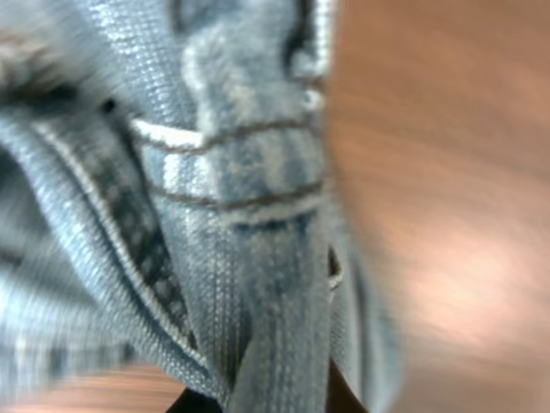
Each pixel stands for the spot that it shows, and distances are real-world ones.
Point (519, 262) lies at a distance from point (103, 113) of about 34.7 cm.
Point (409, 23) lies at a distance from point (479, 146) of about 11.5 cm.
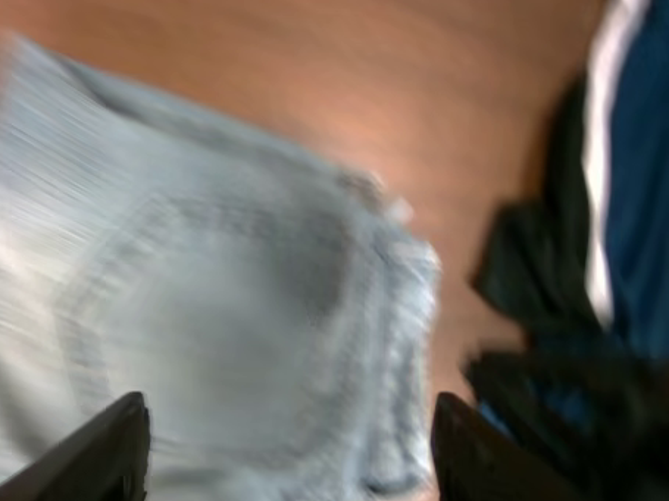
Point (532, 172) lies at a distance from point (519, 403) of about 28.7 cm.
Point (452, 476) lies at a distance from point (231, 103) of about 23.8 cm.
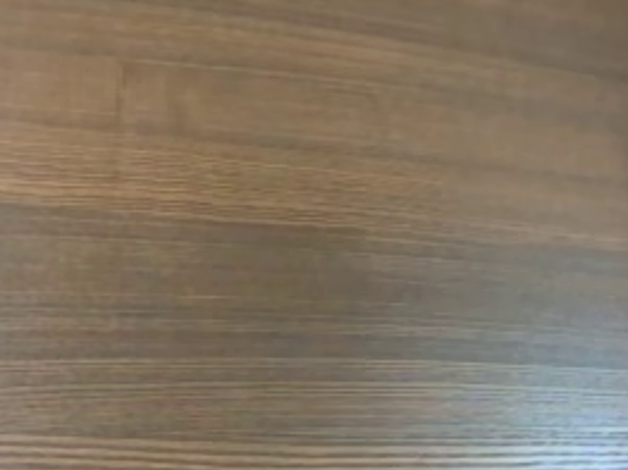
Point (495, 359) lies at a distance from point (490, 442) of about 4.9 cm.
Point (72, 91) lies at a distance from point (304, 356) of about 19.8 cm.
